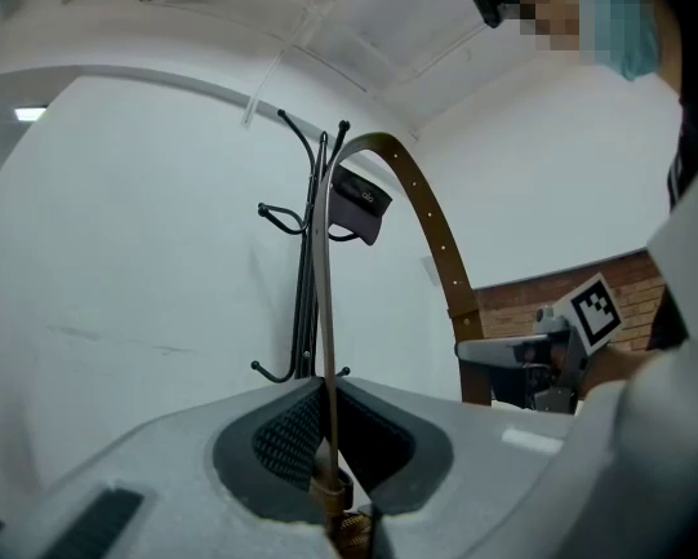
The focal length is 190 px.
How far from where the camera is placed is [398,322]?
3.434 feet

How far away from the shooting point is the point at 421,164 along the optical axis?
5.725 feet

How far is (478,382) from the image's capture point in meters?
0.194

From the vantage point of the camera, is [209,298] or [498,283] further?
[498,283]

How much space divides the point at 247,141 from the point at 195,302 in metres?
0.722

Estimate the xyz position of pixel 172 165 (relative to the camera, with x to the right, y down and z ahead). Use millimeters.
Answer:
(-622, -419, 477)

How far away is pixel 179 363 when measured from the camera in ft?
1.345

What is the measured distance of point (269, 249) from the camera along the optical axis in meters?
0.670

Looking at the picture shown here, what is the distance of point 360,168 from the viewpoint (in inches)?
45.73

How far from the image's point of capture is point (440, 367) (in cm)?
125.8

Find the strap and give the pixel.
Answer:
(328, 342)

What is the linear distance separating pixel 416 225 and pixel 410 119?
1.361 meters

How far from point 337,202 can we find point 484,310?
1.354m

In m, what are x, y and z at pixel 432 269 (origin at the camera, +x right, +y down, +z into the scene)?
(0.597, -0.074, 1.348)

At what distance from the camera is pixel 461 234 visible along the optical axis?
4.551ft

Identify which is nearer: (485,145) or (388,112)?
(485,145)

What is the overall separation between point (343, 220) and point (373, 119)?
158.6 cm
